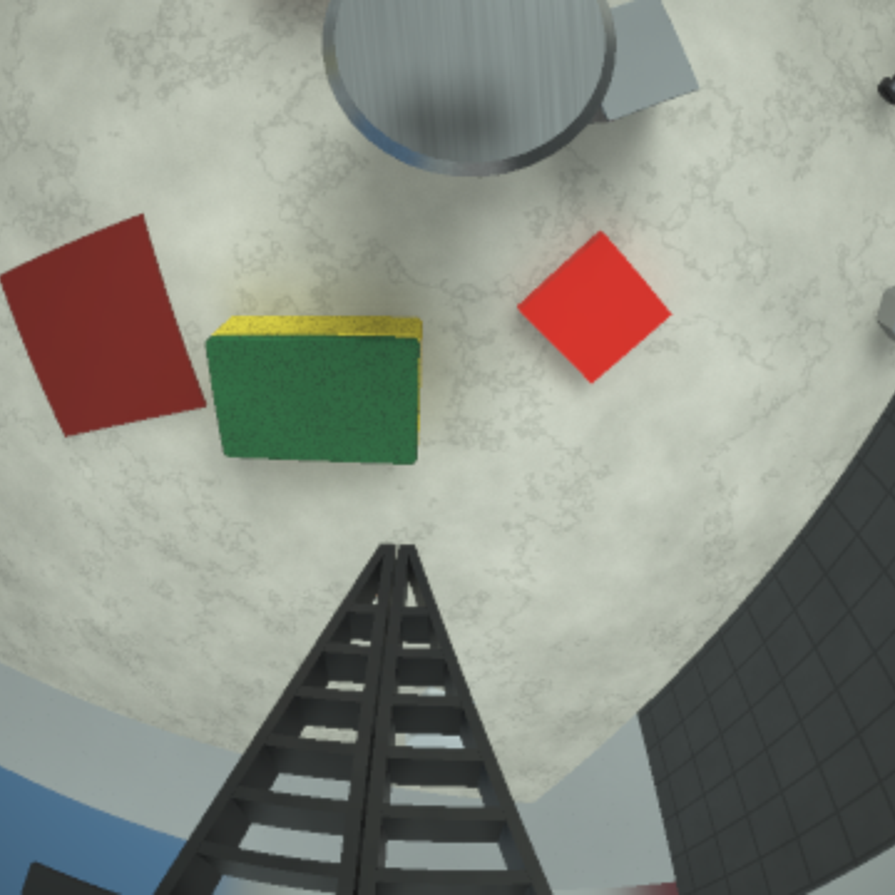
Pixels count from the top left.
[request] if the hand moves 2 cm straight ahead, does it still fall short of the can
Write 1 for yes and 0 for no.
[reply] 1
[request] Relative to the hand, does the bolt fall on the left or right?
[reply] right
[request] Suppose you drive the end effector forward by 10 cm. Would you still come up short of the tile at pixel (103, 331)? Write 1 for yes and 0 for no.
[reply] 1
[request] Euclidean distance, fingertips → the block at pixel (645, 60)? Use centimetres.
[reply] 19.0 cm
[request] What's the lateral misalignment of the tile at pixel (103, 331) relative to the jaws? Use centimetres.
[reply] left by 17.8 cm
